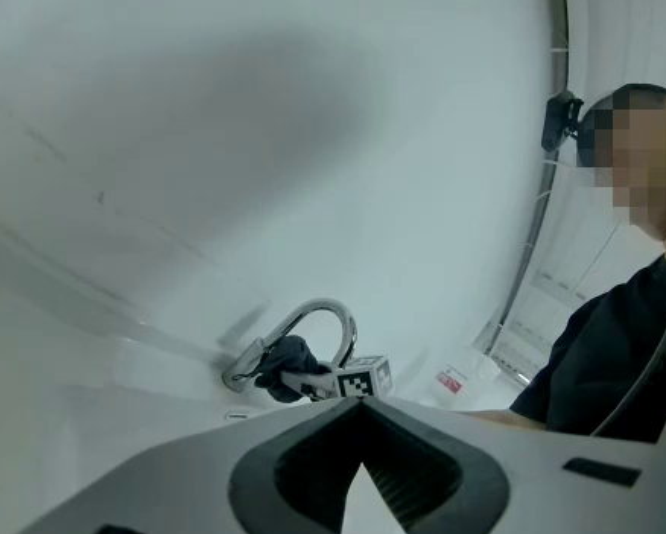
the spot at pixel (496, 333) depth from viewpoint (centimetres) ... 417.8
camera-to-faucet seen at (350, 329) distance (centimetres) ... 35.4
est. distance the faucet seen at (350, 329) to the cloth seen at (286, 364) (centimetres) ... 14.3
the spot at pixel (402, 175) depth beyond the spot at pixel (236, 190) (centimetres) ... 18.1
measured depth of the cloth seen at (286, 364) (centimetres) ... 39.4
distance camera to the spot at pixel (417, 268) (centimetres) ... 75.2
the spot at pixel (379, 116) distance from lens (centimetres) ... 40.7
